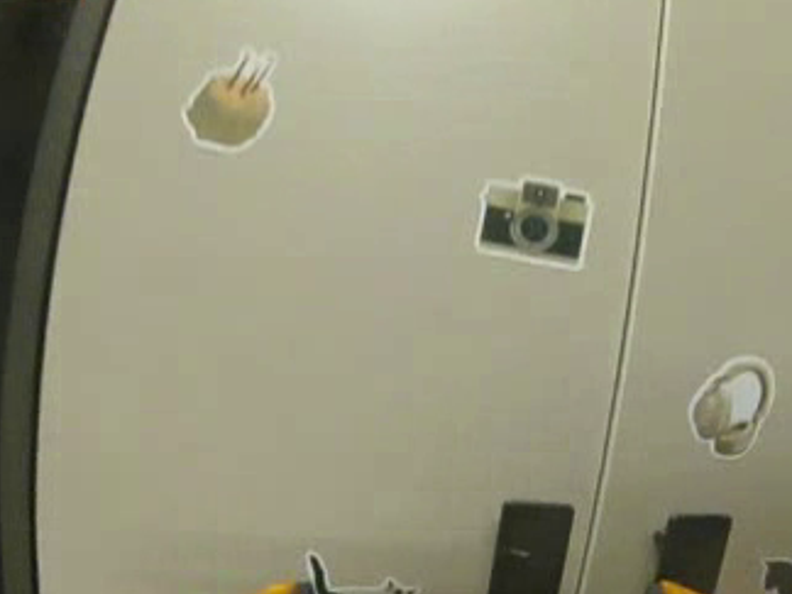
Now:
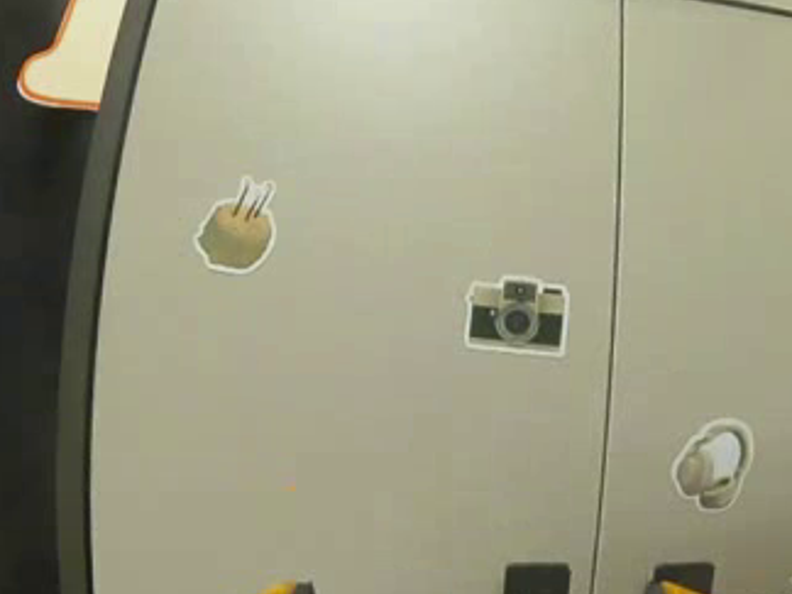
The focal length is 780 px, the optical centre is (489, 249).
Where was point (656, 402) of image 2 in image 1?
[675, 331]
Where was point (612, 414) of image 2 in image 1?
[628, 340]
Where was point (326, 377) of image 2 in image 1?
[316, 277]
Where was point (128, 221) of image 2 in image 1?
[108, 89]
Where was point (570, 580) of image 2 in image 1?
[572, 524]
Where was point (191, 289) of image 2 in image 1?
[173, 167]
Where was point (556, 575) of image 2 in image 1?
[556, 517]
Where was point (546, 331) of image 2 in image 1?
[564, 241]
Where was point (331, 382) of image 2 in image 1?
[321, 283]
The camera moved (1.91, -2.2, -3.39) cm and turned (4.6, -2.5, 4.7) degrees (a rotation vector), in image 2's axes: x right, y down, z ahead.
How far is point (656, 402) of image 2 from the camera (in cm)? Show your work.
Same point in image 1: (675, 331)
Lens distortion: too large to triangulate
Depth by eye ≈ 34.0 cm
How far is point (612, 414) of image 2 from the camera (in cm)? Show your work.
Same point in image 1: (628, 340)
Lens distortion: too large to triangulate
Depth by eye ≈ 33.7 cm
